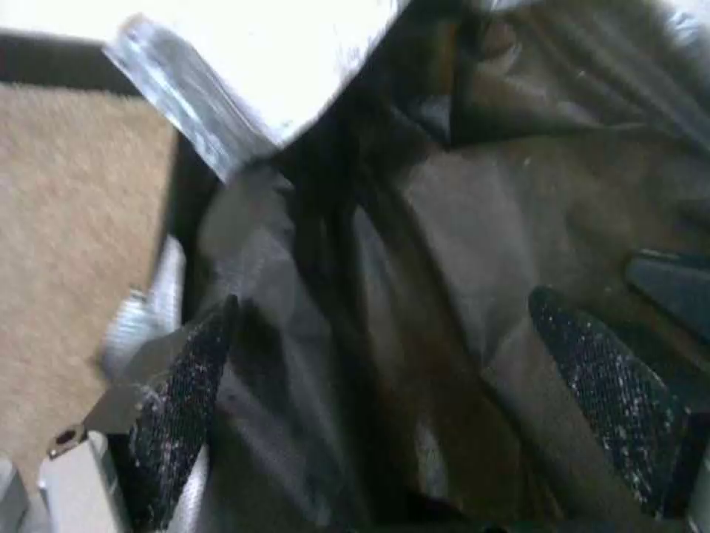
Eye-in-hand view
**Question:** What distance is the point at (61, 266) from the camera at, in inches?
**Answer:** 14.7 inches, roughly.

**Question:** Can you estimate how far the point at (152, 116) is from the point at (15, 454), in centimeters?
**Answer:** Approximately 30.7 centimeters.

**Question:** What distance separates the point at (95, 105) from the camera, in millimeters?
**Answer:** Depth: 439 millimeters.

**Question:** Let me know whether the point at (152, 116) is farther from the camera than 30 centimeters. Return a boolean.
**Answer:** true

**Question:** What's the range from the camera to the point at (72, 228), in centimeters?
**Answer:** The depth is 38.8 centimeters.

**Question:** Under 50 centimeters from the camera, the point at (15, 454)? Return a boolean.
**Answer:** true

